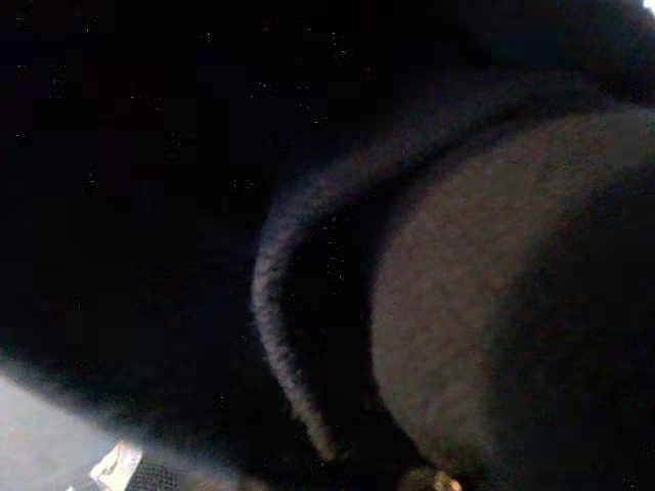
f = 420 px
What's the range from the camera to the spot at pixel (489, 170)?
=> 2.7 inches
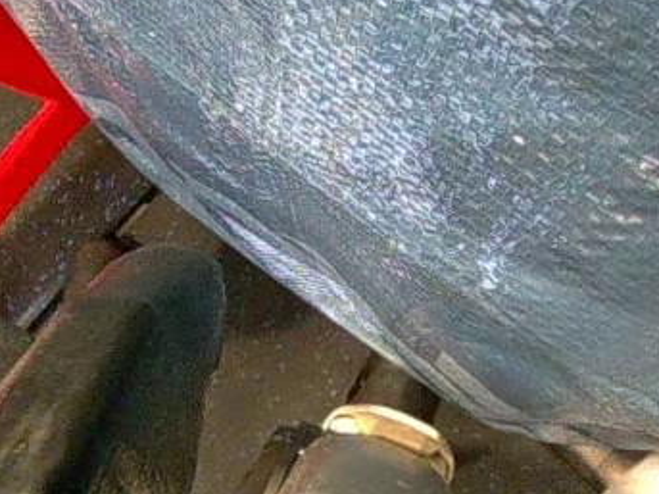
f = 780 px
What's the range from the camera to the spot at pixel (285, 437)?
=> 13.1 inches
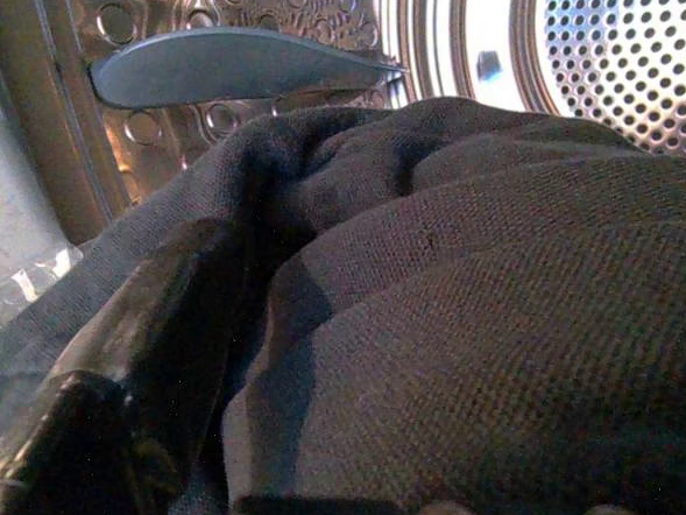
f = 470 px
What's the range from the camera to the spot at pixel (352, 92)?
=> 17.9 inches
